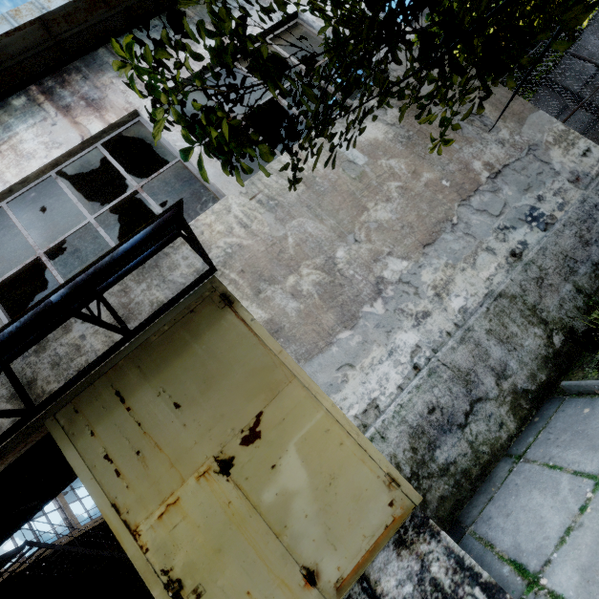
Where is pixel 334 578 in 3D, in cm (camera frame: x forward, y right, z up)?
(338, 39, -309)

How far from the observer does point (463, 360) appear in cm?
416

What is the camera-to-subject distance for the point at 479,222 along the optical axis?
191 inches

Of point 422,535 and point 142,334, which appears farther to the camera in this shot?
point 142,334

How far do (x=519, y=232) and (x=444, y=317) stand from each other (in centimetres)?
195

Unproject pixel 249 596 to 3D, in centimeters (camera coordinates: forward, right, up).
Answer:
(334, -54, -325)

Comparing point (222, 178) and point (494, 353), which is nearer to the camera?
point (494, 353)

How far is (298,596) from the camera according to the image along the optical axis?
10.9ft

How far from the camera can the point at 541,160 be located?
524cm

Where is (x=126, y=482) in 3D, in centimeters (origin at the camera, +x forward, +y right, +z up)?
(370, -209, -221)

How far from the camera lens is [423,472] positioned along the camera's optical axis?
3737 mm

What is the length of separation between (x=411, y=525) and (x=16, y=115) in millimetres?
9032

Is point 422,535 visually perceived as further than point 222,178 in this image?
No

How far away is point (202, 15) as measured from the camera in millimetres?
6501

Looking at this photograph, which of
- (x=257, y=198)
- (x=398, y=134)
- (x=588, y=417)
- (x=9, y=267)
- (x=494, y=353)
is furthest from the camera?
(x=9, y=267)

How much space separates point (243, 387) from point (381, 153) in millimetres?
4472

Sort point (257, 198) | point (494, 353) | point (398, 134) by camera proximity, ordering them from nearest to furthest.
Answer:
point (494, 353)
point (257, 198)
point (398, 134)

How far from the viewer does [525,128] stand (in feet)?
17.9

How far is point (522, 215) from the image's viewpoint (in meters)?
4.89

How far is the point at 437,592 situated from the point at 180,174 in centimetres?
1111

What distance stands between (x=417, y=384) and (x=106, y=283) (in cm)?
461

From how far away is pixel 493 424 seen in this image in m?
3.91

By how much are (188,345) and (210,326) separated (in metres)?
0.39
